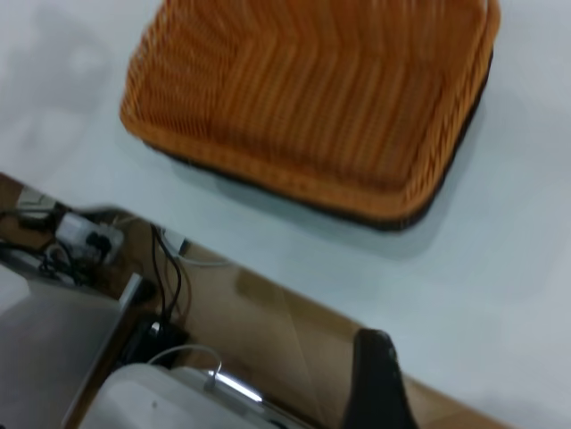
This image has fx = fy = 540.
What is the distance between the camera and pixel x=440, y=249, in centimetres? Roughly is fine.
It's about 52 centimetres away.
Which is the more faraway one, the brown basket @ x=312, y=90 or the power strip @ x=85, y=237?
I think the power strip.
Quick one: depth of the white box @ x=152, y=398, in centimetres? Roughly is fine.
It's roughly 82 centimetres from the lens.
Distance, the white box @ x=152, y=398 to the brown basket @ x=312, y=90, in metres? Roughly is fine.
Roughly 0.54 metres.
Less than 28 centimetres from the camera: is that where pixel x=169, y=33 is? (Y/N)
N.
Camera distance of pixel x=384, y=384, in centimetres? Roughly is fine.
10 centimetres or so.
